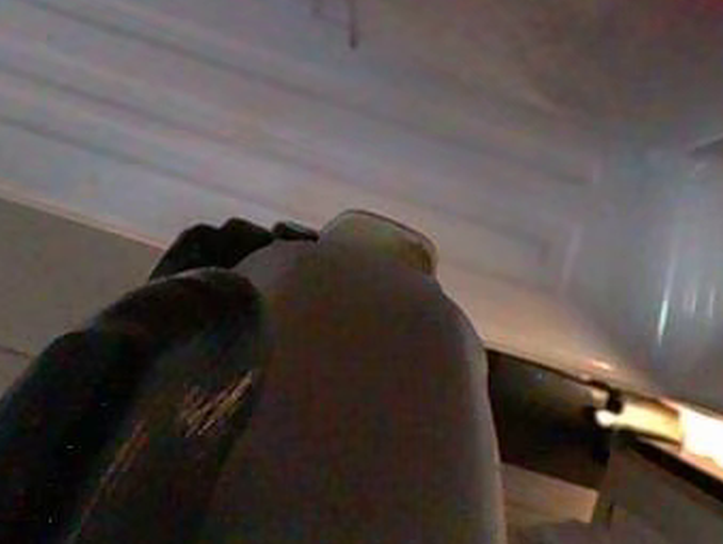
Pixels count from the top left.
Query: Is the spot at pixel 623,116 more than 50cm from where the picture was taken? Yes or no?
Result: No
Query: What's the distance between the spot at pixel 135,26 and the spot at pixel 512,77? Round it. Tell me briefly.
Result: Somewhere around 16cm.
Query: Camera distance of the spot at pixel 402,453? Round it. Tell me briefly.
Result: Approximately 11cm.
Query: Farther one, the spot at pixel 512,77 or the spot at pixel 303,528? Tell me briefly.
Result: The spot at pixel 512,77 is the more distant one.
Query: Along the viewing direction, how far away is the spot at pixel 583,105? Round it. Tell me briefly.
Result: I'd say 36cm.
Query: Guess how far the spot at pixel 75,41 is from the lens. Round it. Tell me briefly.
Result: 37cm or so.
Query: What's the distance from my viewpoint to the spot at pixel 135,26? Round it. Tell me briefly.
Result: Close to 37cm.
